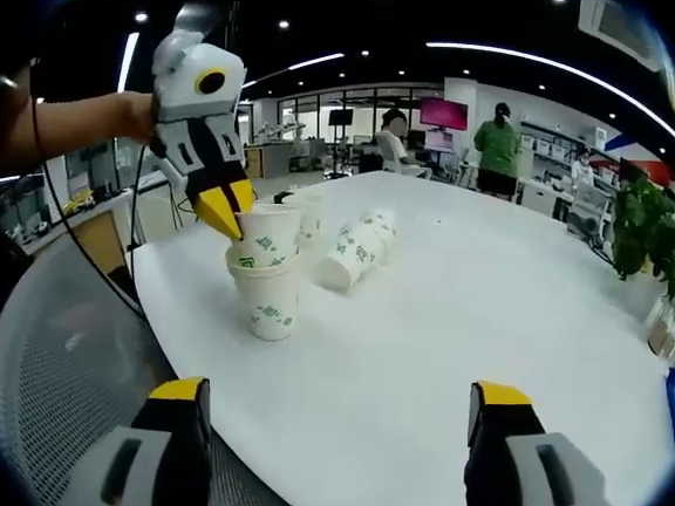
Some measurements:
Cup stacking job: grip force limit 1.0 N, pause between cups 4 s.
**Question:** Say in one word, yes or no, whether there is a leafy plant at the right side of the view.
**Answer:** Yes

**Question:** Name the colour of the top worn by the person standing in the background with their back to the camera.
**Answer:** The top is green.

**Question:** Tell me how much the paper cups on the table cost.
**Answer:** I can't tell the price of the cups from this photo.

**Question:** The surface at (185, 83) or the surface at (336, 344): which one is farther away from the camera?
**Answer:** The farther one is the surface at (336, 344).

**Question:** Depth to the counter at (455, 350), please. Use meters.
**Answer:** Somewhere near 0.212 meters.

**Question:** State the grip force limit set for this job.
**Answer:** 1.0 N

